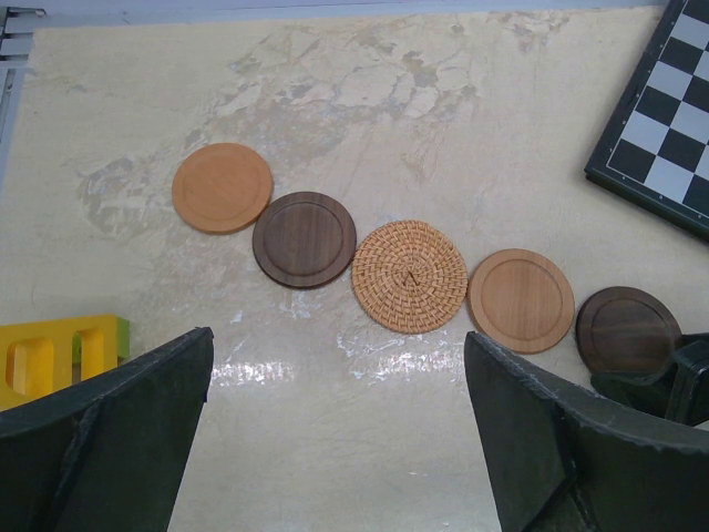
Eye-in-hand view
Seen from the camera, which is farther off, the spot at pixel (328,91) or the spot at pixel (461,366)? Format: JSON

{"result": "spot at pixel (328,91)"}

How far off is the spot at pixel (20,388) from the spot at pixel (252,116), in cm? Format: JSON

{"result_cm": 29.1}

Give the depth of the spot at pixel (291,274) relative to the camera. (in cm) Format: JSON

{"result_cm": 36.3}

